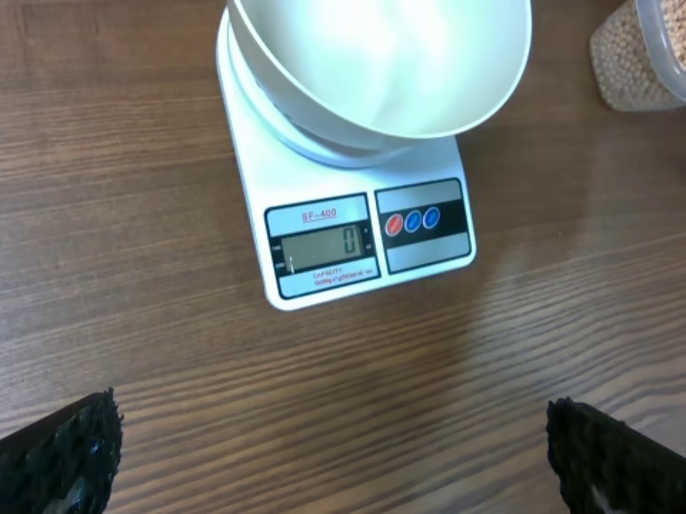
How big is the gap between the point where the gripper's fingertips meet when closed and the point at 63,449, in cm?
5.0

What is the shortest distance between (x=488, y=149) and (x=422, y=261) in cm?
11.8

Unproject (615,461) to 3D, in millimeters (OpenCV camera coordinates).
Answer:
(46, 35, 77)

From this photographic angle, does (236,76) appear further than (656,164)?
No

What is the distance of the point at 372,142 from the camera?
0.227m

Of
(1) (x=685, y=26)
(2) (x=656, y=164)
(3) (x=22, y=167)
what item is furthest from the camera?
(2) (x=656, y=164)

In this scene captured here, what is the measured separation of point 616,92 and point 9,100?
44.5 cm

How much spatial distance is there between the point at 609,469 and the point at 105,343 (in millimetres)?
248

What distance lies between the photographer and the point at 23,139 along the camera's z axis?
0.252m

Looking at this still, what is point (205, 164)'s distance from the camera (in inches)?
11.18

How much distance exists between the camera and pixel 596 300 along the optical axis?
14.94 inches

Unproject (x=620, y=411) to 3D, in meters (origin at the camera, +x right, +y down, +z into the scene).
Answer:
(0.227, 0.127, 0.374)

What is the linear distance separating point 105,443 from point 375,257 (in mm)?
220

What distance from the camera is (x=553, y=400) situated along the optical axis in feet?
1.153

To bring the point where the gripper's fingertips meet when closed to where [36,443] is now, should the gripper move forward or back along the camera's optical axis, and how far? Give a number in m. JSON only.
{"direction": "back", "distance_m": 0.024}

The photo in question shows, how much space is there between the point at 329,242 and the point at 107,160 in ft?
0.446

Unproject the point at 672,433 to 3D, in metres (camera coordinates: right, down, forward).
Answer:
(0.282, 0.151, 0.391)

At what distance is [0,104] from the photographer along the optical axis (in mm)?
250

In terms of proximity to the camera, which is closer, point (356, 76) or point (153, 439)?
point (153, 439)

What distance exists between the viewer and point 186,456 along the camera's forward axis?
259 millimetres

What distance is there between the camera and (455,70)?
0.958 feet

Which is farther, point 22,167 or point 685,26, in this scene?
point 685,26

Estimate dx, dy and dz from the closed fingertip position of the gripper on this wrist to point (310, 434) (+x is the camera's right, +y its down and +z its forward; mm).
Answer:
(-19, 75, 190)

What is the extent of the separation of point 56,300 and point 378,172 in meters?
0.199

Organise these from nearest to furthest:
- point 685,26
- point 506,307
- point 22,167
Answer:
point 22,167 → point 506,307 → point 685,26

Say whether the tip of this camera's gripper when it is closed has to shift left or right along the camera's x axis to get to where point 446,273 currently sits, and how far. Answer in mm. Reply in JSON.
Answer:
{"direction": "right", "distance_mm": 75}

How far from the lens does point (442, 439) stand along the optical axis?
1.034 feet
